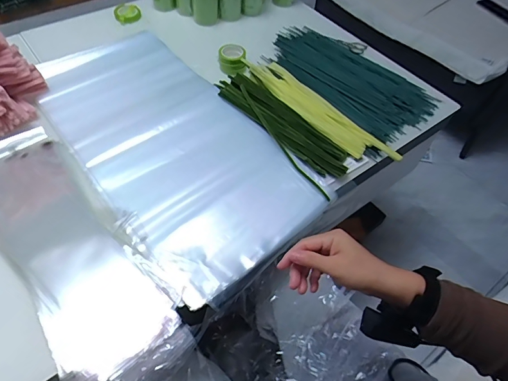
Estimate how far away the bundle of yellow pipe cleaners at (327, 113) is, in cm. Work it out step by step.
Edges: (267, 65), (397, 161)
True size: about 32.7 cm
Size in the image = sqrt((397 - 267)^2 + (161 - 65)^2) = 162 px
Focal length: about 370 px
Depth = focal length * true size / size in the image = 370 * 32.7 / 162 = 74.7 cm
